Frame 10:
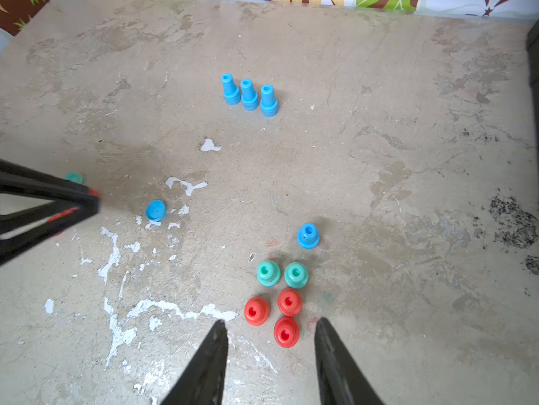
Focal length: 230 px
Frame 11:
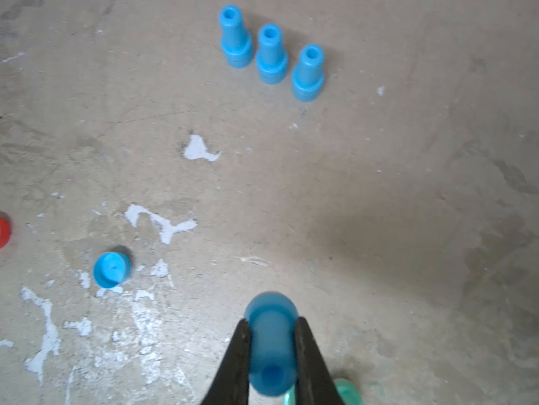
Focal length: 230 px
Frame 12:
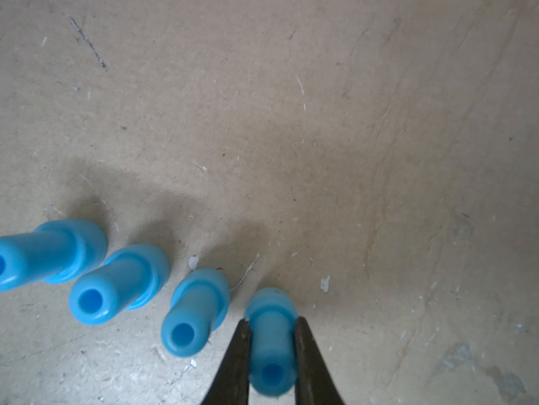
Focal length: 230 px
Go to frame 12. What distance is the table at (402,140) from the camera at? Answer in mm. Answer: about 131 mm
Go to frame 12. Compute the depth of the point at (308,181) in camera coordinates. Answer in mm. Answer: about 126 mm
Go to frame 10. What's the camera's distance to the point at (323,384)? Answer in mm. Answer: about 83 mm
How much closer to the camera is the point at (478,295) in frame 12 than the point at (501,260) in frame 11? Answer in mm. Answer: 46 mm
